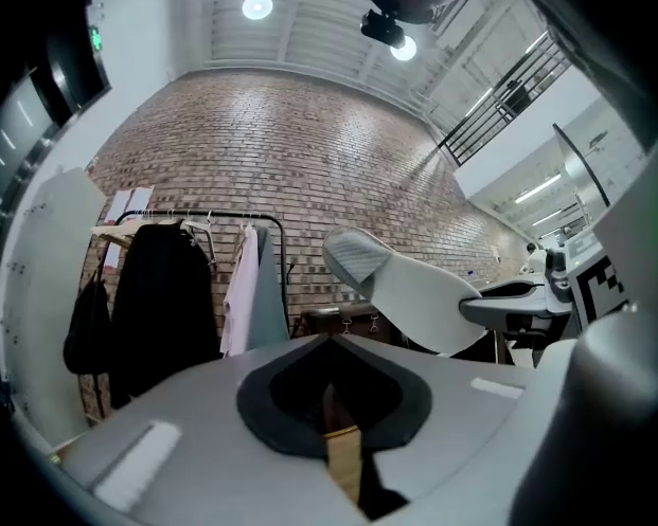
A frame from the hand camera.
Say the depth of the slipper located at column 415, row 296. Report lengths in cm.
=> 20.9 centimetres
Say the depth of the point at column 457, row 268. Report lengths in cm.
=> 151.0 centimetres
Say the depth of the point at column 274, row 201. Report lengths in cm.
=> 105.4 centimetres
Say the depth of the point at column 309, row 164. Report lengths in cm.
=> 126.3 centimetres
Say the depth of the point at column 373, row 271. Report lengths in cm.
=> 24.1 centimetres
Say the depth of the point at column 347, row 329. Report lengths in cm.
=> 50.9 centimetres
